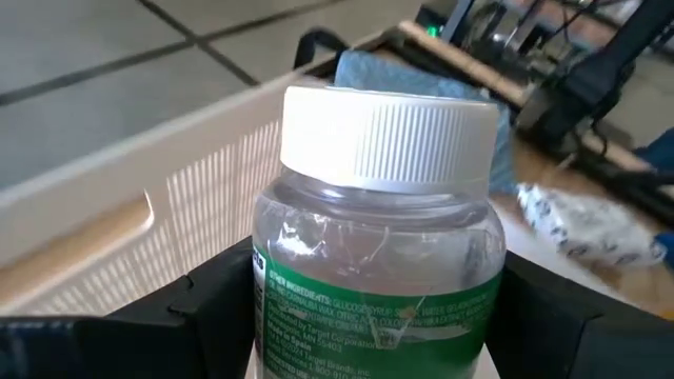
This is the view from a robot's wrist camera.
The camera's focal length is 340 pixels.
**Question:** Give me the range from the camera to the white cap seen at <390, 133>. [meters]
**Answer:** Around 0.061 meters

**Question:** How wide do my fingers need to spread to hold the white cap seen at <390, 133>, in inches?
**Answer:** Around 0.7 inches

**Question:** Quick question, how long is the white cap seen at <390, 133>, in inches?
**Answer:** Around 1.7 inches

